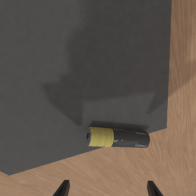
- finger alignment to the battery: right by 8 mm, then up by 14 mm
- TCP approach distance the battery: 38 mm
